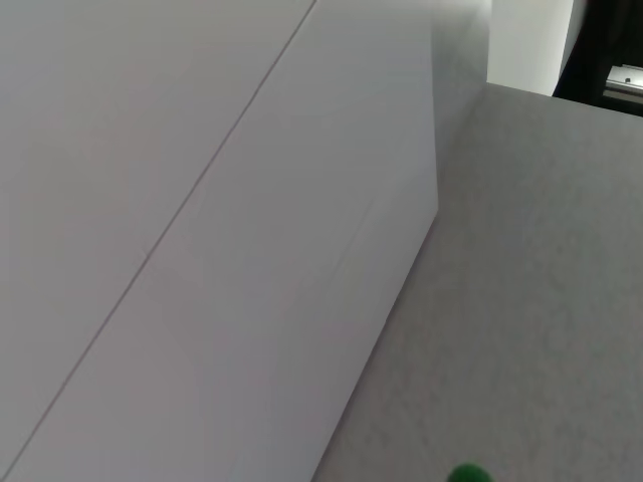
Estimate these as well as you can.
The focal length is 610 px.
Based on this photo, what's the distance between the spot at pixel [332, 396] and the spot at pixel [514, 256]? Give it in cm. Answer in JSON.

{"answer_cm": 51.1}

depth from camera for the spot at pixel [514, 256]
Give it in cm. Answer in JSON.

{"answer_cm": 129.3}

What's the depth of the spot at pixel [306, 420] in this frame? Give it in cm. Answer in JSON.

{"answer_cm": 97.9}

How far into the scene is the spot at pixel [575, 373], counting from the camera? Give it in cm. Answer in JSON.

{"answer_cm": 116.5}

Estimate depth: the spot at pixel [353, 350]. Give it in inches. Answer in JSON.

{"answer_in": 43.4}

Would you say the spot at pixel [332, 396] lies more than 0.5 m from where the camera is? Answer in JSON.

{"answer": true}

